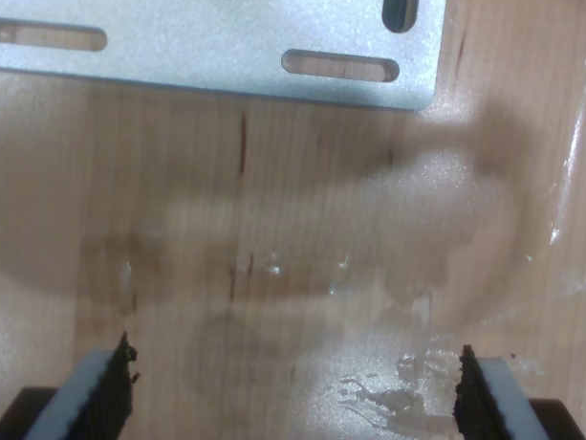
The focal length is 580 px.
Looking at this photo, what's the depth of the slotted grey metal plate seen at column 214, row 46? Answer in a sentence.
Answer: Its depth is about 0.153m.
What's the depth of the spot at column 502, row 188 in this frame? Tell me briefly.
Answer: Depth: 0.166m.
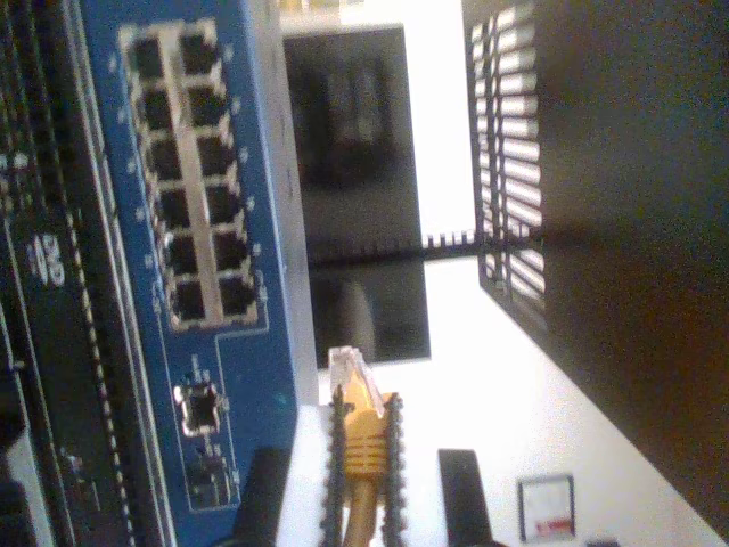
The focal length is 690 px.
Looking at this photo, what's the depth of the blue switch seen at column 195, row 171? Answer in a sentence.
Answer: Its depth is about 0.200m.
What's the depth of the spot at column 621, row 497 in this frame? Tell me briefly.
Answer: Depth: 3.009m.
